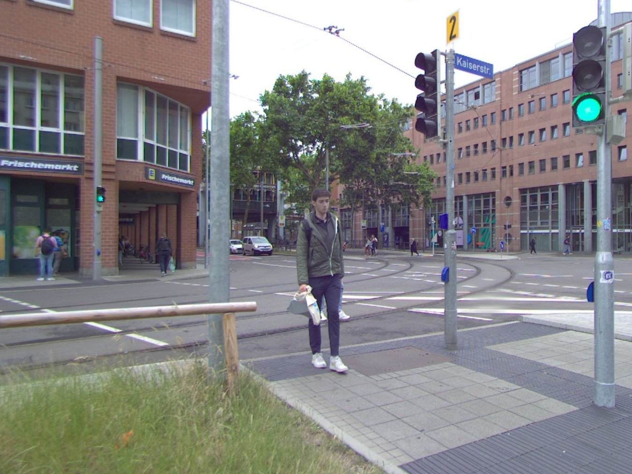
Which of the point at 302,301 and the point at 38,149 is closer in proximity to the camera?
the point at 302,301

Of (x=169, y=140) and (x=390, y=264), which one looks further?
(x=390, y=264)

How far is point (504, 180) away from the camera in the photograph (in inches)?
1982

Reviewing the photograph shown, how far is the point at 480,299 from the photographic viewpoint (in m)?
10.1

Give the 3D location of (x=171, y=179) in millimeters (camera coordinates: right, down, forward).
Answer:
(-6252, -2447, 21025)

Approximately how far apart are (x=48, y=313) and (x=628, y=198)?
49.1 metres

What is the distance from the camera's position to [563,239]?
42153mm

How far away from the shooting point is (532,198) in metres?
51.3

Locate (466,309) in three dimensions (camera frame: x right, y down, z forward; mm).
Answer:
(3019, 1392, 8897)

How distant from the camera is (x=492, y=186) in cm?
5180

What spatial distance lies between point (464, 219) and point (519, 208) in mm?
8556

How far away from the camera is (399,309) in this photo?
902 cm

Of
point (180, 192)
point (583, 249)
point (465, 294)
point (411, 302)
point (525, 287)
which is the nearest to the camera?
point (411, 302)

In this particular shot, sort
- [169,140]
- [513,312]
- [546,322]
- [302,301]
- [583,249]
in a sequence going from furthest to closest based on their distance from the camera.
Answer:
[583,249] > [169,140] > [513,312] > [546,322] > [302,301]

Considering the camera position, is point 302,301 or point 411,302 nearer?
point 302,301

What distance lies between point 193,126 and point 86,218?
7.41m

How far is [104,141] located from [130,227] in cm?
2898

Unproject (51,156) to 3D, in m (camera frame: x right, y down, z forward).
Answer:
(-9.50, -2.82, 17.93)

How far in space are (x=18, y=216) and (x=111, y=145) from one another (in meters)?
4.18

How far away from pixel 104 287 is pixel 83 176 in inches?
222

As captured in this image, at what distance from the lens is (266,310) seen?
9.27 meters

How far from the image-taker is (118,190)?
2216cm

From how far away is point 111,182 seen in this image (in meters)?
18.5
